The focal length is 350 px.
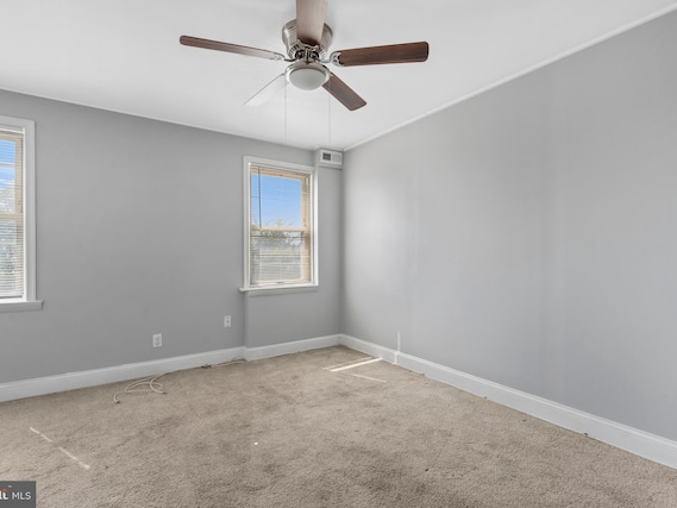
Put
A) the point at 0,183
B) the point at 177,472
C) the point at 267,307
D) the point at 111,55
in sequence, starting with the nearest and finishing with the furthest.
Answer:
the point at 177,472 < the point at 111,55 < the point at 0,183 < the point at 267,307

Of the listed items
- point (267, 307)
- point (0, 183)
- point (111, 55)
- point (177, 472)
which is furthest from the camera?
point (267, 307)

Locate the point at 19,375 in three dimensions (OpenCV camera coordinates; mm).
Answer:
(-2643, 1005, 2878)

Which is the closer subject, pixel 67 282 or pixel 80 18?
pixel 80 18

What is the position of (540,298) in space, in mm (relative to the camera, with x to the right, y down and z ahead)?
(1474, 321, 2581)

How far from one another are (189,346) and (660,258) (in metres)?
3.90

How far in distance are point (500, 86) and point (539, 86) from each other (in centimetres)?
32

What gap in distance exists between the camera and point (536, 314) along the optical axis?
261 cm

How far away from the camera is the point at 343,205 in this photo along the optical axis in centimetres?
464

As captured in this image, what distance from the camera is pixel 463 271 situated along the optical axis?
3.13 meters

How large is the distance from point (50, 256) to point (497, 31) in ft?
12.5

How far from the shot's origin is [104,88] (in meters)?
2.85

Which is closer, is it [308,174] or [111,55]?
[111,55]

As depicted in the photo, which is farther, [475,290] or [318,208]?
[318,208]

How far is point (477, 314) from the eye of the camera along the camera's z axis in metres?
3.01

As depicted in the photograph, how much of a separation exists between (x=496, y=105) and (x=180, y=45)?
238 cm

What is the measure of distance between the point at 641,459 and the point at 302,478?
1961 millimetres

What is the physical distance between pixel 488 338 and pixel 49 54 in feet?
12.6

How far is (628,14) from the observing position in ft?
6.69

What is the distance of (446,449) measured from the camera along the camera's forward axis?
2.20 meters

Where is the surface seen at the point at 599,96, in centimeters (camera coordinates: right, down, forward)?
(167, -101, 227)

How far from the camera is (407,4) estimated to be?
1935 millimetres

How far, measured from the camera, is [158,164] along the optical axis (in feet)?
11.5
